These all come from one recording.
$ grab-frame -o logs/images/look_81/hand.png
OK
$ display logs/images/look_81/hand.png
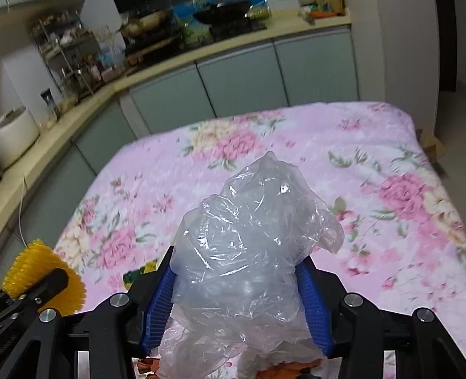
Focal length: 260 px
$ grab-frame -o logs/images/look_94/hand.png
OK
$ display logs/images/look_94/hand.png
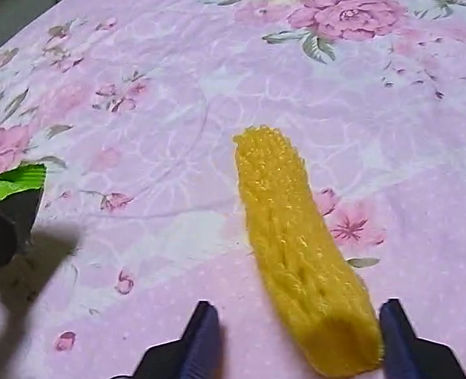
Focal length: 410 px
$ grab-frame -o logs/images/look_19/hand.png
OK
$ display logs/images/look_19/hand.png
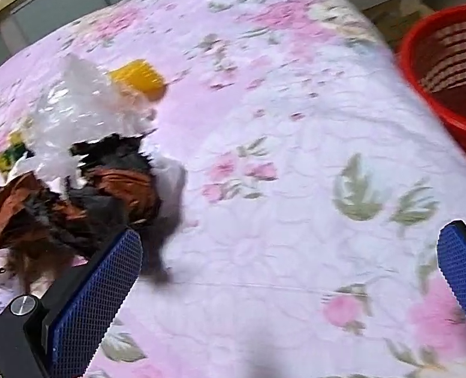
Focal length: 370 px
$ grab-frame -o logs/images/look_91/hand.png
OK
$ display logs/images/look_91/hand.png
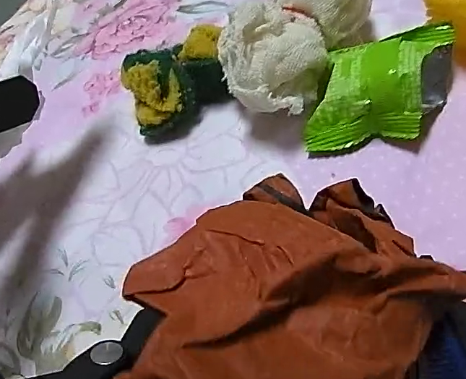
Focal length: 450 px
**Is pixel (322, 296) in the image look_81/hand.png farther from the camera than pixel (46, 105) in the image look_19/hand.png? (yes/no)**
No.

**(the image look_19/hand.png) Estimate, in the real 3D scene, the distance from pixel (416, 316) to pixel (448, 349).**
2.3 cm.

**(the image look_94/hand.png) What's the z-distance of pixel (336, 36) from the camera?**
24.5 cm.

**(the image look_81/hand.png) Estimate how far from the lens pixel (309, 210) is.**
11.4 cm.

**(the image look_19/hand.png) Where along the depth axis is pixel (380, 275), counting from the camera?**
16.8 cm.

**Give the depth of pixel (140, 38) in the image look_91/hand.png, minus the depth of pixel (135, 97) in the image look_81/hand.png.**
-88.2 cm.

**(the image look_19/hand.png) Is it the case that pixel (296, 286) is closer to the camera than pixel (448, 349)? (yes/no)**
No.

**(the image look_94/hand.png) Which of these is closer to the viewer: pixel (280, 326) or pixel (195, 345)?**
Pixel (195, 345).

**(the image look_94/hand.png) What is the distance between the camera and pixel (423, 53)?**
21.8 cm.

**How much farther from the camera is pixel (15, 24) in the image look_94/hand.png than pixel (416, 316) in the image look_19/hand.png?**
48.7 cm.

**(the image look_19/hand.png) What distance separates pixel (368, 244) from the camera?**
18.2 cm.

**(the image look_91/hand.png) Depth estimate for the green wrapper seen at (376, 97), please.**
15.0 cm.

